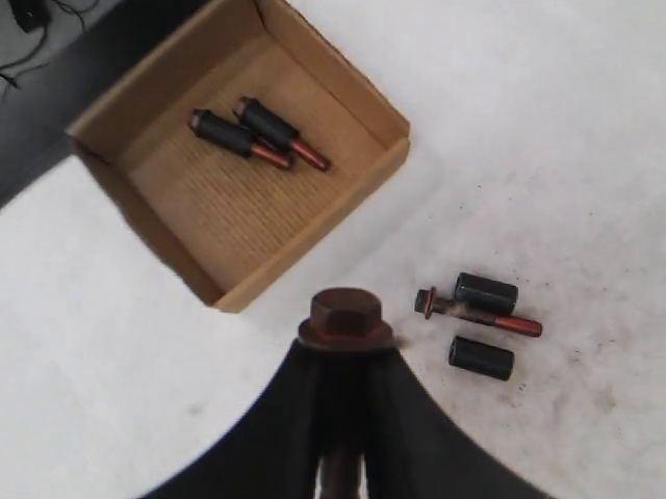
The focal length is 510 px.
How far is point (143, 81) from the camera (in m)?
0.370
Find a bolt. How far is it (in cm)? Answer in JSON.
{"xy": [346, 315], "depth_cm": 10.4}
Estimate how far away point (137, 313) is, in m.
0.372
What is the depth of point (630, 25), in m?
0.387
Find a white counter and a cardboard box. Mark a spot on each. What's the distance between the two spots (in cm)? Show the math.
White counter: at (583, 125), depth ≈ 37.2 cm
Cardboard box: at (313, 234), depth ≈ 34.5 cm
Offset in the image plane ≈ 20.8 cm
Depth offset = 37.2 - 34.5 = 2.7 cm
Straight-line distance = √(offset in the image plane² + depth offset²) = √(20.8² + 2.7²) = 21.0 cm
